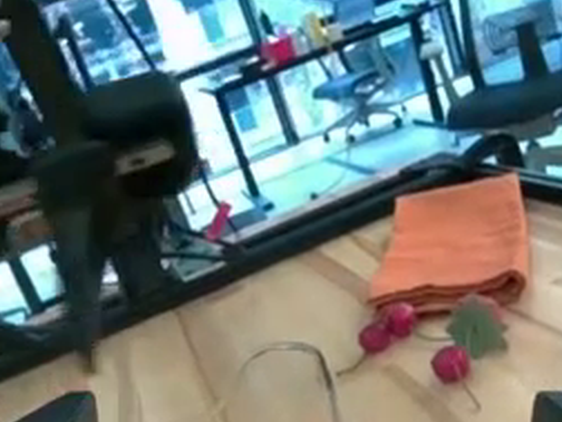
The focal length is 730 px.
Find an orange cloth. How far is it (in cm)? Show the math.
Location: (456, 255)
Edge pixels: (387, 254), (526, 236)
Span in pixels = √((526 − 387)² + (254 − 236)²) = 140 px
Real span ≈ 11.9 cm
Depth = focal length × real span ÷ span in pixels = 730 × 11.9 ÷ 140 = 62.0 cm
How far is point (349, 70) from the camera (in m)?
4.019
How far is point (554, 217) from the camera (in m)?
0.634
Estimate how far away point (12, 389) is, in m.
0.706
